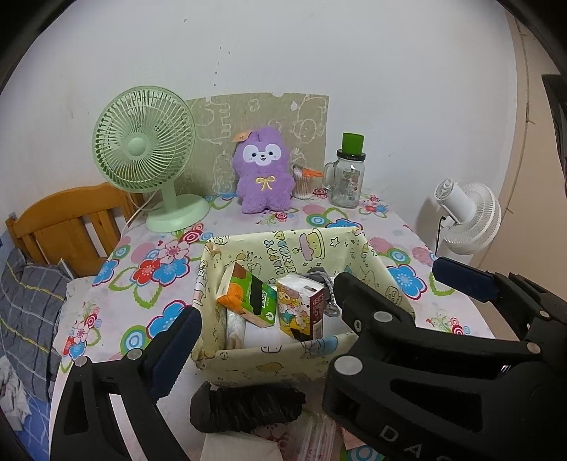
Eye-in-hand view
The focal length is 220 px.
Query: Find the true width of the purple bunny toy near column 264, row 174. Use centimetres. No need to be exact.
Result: approx. 13 centimetres
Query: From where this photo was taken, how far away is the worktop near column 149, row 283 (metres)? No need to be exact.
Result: approx. 0.32 metres
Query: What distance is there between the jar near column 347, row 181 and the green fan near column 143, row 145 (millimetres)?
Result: approx. 447 millimetres
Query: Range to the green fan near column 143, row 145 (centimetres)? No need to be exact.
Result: approx. 29 centimetres
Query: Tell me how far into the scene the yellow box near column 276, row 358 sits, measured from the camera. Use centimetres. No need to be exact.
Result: approx. 14 centimetres
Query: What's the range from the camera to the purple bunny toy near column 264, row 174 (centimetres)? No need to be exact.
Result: approx. 47 centimetres
